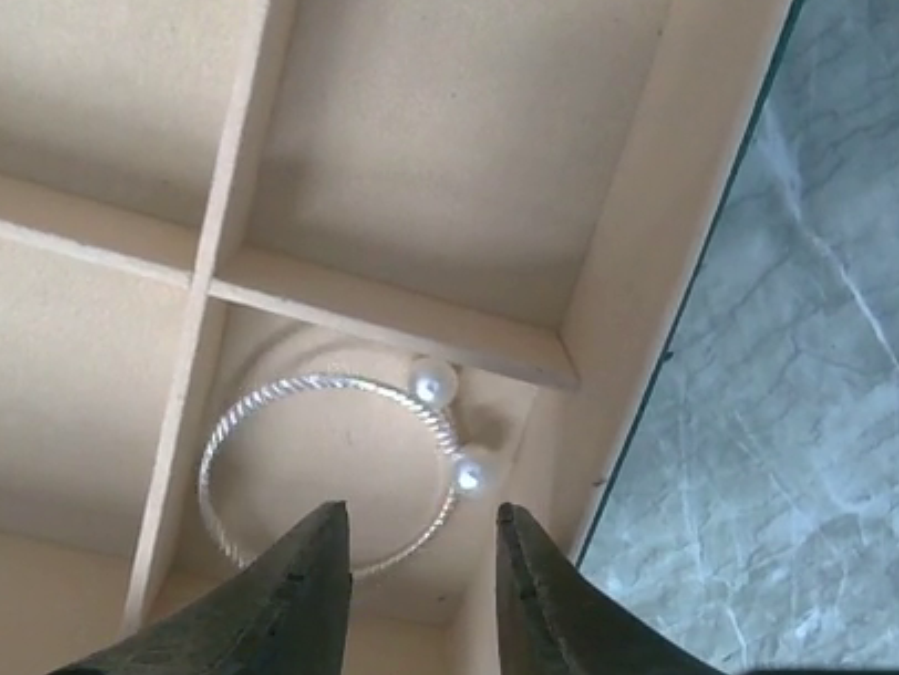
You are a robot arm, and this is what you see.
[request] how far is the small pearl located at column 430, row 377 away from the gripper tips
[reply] 5.0cm
